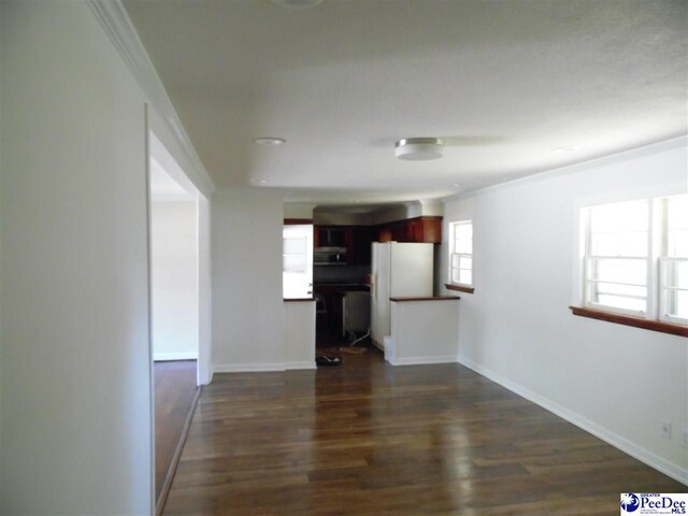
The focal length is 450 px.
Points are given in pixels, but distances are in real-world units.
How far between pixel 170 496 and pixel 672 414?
337 centimetres

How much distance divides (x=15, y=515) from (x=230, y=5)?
4.40ft

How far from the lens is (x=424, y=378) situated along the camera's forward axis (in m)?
5.32

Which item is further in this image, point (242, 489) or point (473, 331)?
point (473, 331)

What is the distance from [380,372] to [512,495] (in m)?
2.83

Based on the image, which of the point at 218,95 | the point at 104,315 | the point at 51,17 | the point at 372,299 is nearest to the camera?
the point at 51,17

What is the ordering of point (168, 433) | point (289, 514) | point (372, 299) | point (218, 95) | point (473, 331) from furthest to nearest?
point (372, 299), point (473, 331), point (168, 433), point (289, 514), point (218, 95)

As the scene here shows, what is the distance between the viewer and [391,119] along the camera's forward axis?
2.45 meters

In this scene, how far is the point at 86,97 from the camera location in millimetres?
1222

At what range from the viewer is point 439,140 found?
2.86m

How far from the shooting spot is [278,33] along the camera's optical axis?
57.6 inches

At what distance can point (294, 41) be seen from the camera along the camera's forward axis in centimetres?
152

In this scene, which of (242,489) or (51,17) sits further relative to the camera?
(242,489)

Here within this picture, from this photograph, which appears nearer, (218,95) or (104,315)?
(104,315)

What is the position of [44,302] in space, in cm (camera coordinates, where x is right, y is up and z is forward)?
(-65, -10, 98)

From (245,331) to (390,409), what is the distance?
7.05ft

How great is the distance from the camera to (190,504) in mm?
2697

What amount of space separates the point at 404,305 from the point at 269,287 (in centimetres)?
182

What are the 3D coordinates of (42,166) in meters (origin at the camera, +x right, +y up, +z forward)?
(-0.65, 0.20, 0.97)

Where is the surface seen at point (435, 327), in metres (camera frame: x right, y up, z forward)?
(1.25, -0.94, 6.08)

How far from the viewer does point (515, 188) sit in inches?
188

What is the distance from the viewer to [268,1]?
127 centimetres

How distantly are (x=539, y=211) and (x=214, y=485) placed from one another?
145 inches
